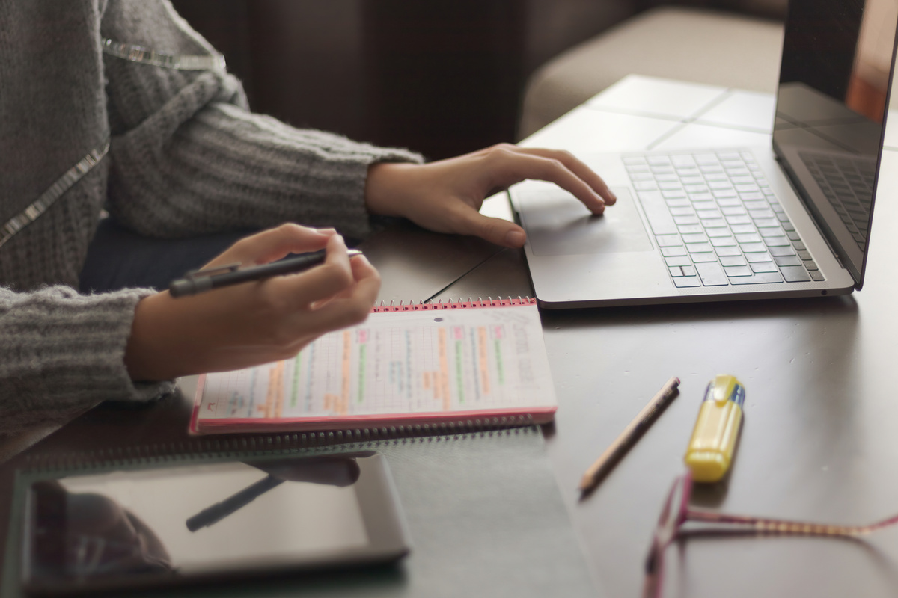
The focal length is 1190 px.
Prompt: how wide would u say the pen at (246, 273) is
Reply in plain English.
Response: To fit around the pen at (246, 273), the fingers should spread 1cm.

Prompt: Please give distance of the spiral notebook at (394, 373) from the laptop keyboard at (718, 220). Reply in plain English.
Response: Between the spiral notebook at (394, 373) and the laptop keyboard at (718, 220), the distance is 29cm.

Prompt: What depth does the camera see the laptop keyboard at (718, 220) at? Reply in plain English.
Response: The distance between the lens and the laptop keyboard at (718, 220) is 84cm.

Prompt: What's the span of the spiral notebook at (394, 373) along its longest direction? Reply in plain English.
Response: The overall length of the spiral notebook at (394, 373) works out to 20cm.

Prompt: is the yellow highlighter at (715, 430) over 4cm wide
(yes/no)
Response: no

